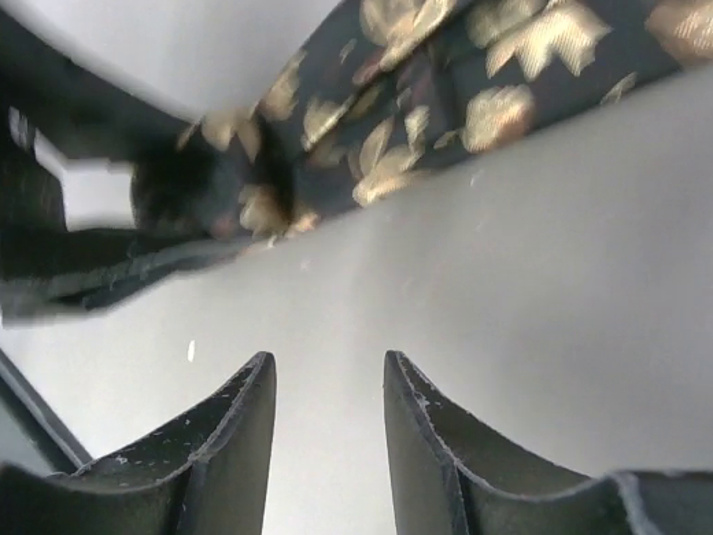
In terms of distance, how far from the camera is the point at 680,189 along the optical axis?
148mm

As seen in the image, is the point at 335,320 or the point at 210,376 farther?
the point at 210,376

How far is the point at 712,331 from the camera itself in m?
0.14

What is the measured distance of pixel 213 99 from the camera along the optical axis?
0.824ft

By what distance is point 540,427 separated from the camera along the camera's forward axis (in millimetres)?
173

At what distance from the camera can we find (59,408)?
1.181 ft

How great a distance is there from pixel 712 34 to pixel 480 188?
0.236 feet

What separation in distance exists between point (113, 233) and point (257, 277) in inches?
3.10

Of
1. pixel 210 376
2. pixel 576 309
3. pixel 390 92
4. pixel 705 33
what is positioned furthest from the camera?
pixel 210 376

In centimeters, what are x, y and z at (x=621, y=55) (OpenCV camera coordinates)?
(7.3, -5.8, 15.0)

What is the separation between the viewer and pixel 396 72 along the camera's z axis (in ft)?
0.60

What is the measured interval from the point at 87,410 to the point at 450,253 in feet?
0.90

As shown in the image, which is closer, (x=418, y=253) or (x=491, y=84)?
(x=491, y=84)

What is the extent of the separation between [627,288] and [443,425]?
0.09 meters

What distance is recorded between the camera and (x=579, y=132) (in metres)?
0.16

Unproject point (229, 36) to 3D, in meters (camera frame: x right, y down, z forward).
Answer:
(-0.057, -0.104, 0.243)

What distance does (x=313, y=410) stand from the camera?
227 millimetres

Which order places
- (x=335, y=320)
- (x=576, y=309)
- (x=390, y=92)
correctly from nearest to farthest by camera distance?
1. (x=576, y=309)
2. (x=390, y=92)
3. (x=335, y=320)

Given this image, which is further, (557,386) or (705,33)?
(557,386)

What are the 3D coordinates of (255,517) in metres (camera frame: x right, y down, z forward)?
(-0.020, 0.051, 0.106)

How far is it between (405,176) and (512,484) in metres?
0.14

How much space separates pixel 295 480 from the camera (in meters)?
0.24

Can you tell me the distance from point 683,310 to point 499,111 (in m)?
0.08
